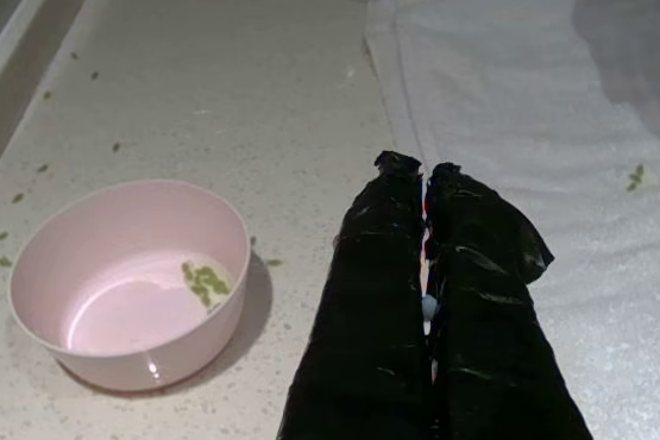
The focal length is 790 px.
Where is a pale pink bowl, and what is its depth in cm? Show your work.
Pixel: (111, 310)
Opposite edges: (62, 362), (217, 196)
Size in pixels = sqrt((217 - 62)**2 + (362 - 196)**2) = 227 px
Actual size ~ 11.6 cm
Distance = focal length * actual size / size in pixels = 790 * 11.6 / 227 = 40.4 cm
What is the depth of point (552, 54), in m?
0.549
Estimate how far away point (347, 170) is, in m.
0.487
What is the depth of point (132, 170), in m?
0.501
